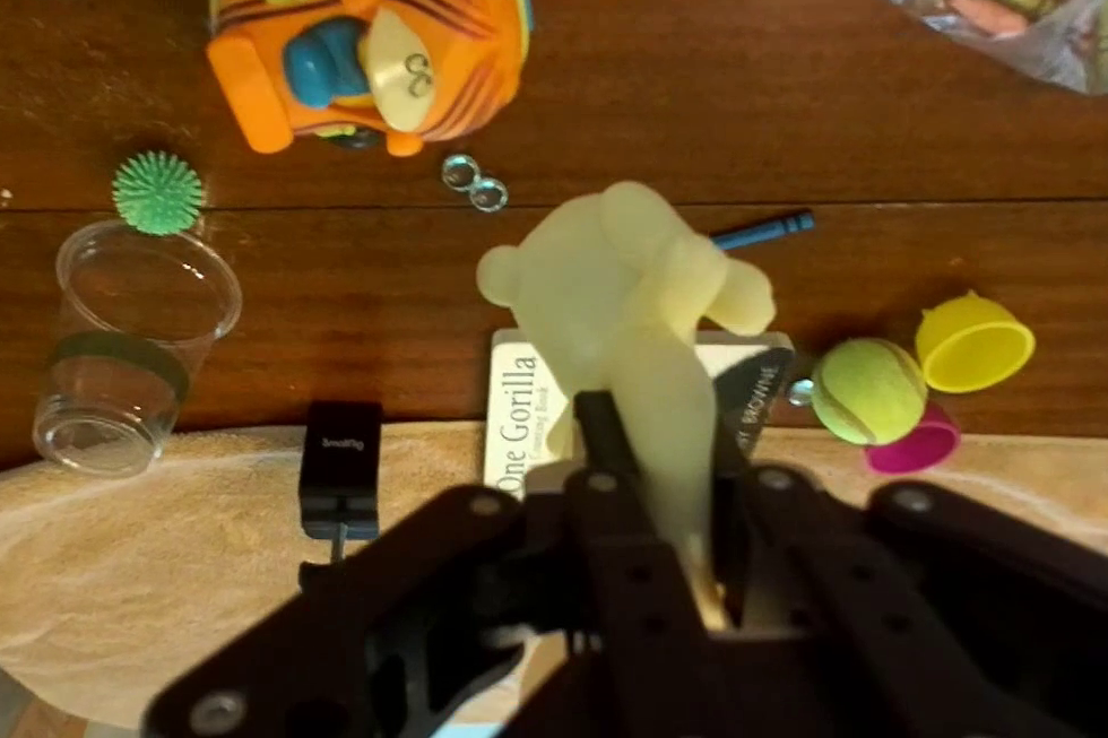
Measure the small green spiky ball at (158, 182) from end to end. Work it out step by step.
Physical span ≈ 3.8 cm
Opposite edges: (158, 152), (158, 234)
Span in the image = 234 - 152 = 82 px
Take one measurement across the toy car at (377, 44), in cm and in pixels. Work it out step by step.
Physical span ≈ 11.9 cm
Opposite edges: (210, 61), (529, 29)
Span in the image = √((529 - 210)² + (61 - 29)²) = 321 px
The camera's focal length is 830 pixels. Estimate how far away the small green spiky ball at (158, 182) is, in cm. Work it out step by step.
Depth = focal length × physical span / span in the image = 830 × 3.8 / 82 = 38.5 cm
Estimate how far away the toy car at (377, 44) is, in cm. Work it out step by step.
Depth = focal length × physical span / span in the image = 830 × 11.9 / 321 = 30.8 cm
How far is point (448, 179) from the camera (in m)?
0.404
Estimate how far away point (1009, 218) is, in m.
0.440
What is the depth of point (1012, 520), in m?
0.118
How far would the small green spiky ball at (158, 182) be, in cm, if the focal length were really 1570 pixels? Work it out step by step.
Depth = focal length × physical span / span in the image = 1570 × 3.8 / 82 = 72.8 cm
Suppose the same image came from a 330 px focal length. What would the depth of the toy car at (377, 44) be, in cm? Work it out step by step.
Depth = focal length × physical span / span in the image = 330 × 11.9 / 321 = 12.2 cm
